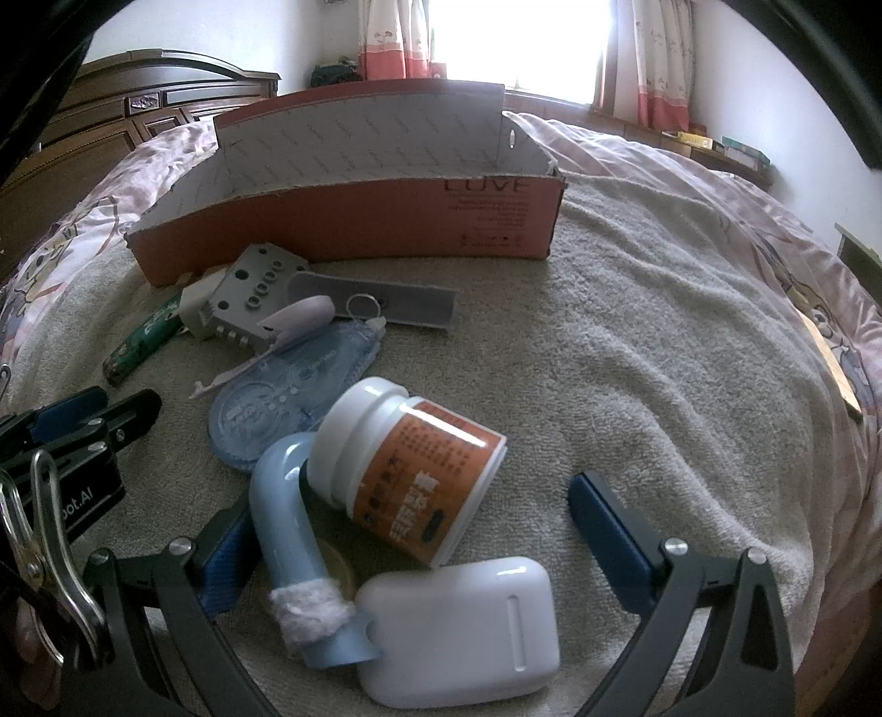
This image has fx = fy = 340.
### If the orange label at pixel <430, 461> were turned to face the blue curved tube at pixel <283, 529>, would it be facing to the right or left in the photo?
left

### If the wrist rolled 180 degrees so the camera is upside down, would the blue curved tube at pixel <283, 529> show up to the left or right of the orange label at pixel <430, 461>?
right

